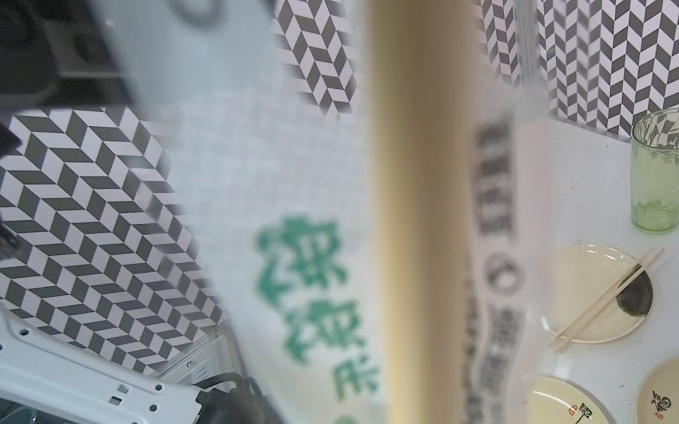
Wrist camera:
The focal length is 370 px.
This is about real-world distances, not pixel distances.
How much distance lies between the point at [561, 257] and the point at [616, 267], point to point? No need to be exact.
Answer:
0.07m
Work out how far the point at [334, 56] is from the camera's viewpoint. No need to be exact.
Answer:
0.59m
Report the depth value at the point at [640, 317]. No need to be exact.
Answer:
0.37m
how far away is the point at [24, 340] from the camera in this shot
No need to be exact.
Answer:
0.35m
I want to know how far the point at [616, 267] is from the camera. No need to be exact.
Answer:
0.43m
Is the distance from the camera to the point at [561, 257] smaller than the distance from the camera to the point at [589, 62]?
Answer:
yes
